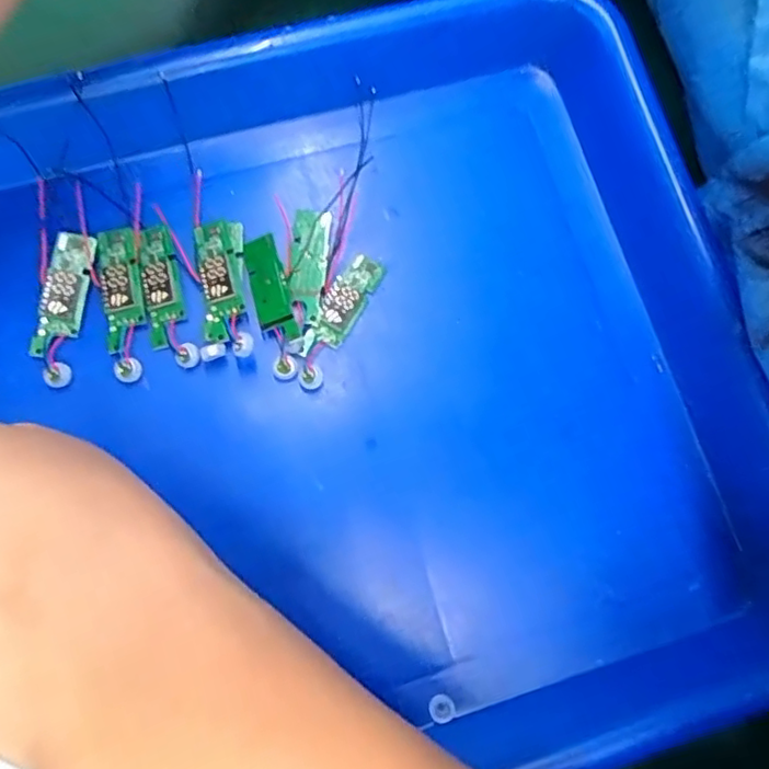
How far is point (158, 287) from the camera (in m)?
0.22
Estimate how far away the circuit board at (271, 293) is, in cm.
21.9
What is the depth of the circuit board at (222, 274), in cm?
21.9
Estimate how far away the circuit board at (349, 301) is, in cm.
22.2
